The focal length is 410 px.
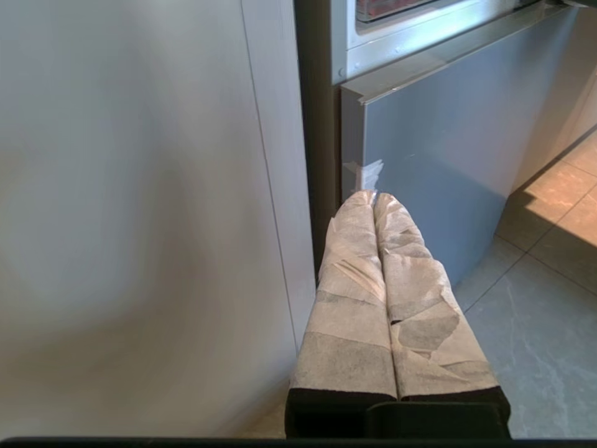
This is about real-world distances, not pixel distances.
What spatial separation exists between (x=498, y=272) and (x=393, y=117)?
91.8 cm

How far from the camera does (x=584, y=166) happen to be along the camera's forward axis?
1.587 metres

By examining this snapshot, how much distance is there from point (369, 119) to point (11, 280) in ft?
1.394

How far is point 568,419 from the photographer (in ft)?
3.084

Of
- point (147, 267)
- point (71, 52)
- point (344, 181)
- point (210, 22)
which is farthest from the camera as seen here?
point (344, 181)

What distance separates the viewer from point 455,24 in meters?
0.644

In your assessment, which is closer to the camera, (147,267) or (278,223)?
(147,267)

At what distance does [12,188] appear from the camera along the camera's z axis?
0.374 m

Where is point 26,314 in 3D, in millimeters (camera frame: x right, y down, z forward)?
(-279, 94, 447)

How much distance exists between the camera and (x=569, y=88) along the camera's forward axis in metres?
1.191

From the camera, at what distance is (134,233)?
0.479 m

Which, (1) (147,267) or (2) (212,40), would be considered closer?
(2) (212,40)

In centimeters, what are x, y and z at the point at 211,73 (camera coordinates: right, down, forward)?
(-8.9, -15.7, 43.5)

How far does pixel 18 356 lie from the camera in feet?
1.537

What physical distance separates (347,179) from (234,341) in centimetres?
35.8

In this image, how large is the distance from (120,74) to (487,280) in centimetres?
118.3

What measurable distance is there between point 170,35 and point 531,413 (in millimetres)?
1107

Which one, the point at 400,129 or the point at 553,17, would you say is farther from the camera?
the point at 553,17

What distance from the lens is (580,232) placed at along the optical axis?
134.8cm

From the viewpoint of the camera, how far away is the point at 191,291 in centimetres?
59.6

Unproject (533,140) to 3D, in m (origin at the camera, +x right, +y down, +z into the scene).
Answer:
(0.730, -0.262, 1.211)

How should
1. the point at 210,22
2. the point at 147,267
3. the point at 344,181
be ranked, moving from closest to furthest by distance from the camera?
the point at 210,22
the point at 147,267
the point at 344,181

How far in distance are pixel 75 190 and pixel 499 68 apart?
0.664 metres
